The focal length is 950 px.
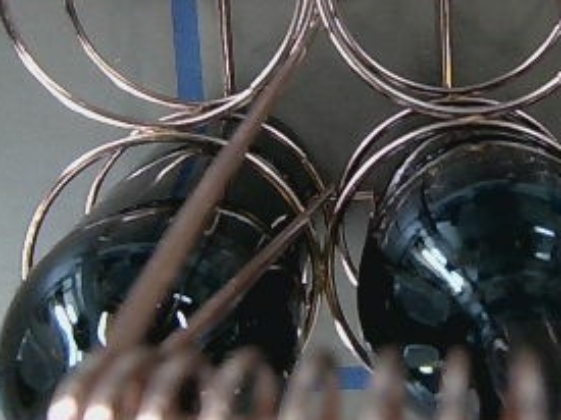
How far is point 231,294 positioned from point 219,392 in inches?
1.08

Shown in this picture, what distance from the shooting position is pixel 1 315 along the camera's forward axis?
41.2cm

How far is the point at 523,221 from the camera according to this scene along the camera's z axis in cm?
21.1

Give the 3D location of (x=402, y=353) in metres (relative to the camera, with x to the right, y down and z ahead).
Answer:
(0.029, 0.034, 0.227)

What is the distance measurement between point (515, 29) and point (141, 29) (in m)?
0.146

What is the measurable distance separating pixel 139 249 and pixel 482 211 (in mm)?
80

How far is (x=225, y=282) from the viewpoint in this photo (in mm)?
234

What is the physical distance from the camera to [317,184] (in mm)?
373

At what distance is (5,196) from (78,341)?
191 mm

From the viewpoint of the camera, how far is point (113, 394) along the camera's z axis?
0.201 metres

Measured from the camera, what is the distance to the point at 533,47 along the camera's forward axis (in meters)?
0.362

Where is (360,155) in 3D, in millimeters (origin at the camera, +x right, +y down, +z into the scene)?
(31, -21, 376)

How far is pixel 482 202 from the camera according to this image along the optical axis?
217 mm

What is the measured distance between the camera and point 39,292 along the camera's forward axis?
0.236 meters

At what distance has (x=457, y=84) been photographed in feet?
1.209

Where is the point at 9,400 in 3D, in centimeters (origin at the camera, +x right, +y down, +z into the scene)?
(-6.4, 4.5, 24.3)
